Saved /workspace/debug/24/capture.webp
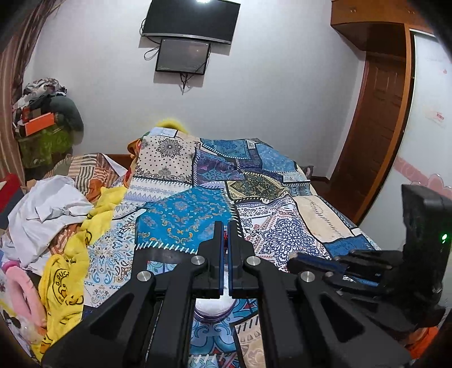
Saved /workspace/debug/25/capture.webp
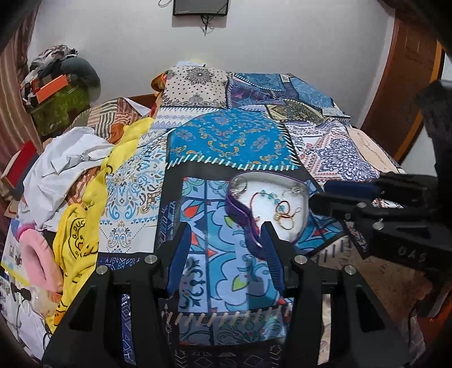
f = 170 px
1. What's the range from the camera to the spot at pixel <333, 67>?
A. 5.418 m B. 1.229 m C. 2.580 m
B
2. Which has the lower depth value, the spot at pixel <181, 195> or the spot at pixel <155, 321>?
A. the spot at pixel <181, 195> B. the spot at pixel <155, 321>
B
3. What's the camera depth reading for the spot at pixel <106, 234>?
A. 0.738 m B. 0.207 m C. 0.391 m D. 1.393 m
B
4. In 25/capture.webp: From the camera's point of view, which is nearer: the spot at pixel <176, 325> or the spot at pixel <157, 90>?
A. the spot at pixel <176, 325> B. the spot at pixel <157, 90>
A
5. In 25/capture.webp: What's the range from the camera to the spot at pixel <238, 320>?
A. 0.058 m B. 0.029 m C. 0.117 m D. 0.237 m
C
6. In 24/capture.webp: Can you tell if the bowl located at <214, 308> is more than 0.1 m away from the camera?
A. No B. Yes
B
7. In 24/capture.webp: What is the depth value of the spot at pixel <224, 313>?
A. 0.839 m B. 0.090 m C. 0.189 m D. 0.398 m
C
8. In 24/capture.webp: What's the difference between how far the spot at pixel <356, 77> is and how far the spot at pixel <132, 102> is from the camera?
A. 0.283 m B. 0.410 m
A
